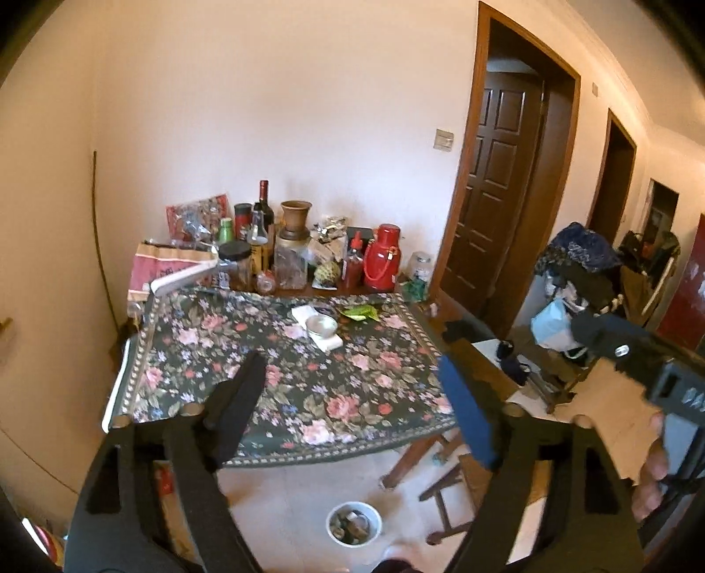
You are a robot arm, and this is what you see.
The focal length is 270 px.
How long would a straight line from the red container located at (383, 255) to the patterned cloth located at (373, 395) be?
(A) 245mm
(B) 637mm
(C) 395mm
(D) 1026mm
C
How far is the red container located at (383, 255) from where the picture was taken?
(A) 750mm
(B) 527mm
A
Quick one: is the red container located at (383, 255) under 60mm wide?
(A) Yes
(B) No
B
